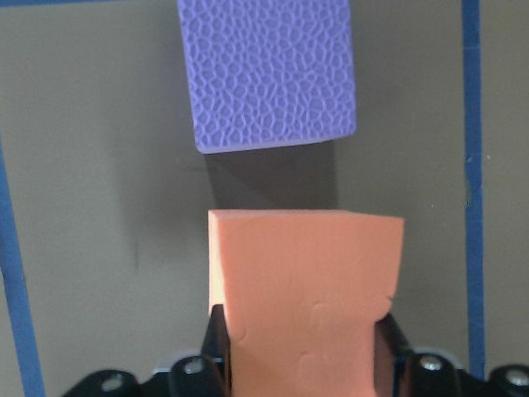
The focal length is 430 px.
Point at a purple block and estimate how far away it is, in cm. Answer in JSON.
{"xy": [271, 73], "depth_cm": 15.1}
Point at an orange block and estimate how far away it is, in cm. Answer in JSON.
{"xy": [303, 280], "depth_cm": 13.3}
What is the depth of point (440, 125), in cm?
22.9
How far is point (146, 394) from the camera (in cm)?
10.7
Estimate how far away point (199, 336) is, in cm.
22.9
